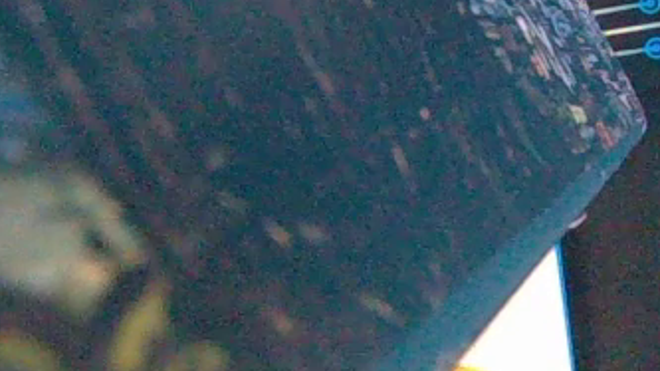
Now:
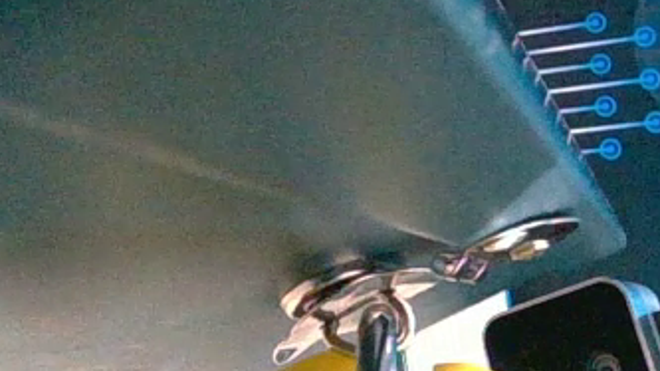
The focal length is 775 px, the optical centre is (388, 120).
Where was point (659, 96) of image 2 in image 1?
out of view
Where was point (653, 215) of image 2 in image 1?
out of view
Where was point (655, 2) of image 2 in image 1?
out of view
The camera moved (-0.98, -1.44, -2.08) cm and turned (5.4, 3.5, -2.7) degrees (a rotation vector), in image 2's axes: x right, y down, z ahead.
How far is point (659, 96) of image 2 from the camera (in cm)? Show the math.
Match in image 1: out of view, so can't triangulate
Estimated depth ≈ 64.5 cm
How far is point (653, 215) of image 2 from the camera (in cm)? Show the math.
Match in image 1: out of view, so can't triangulate
Estimated depth ≈ 63.6 cm
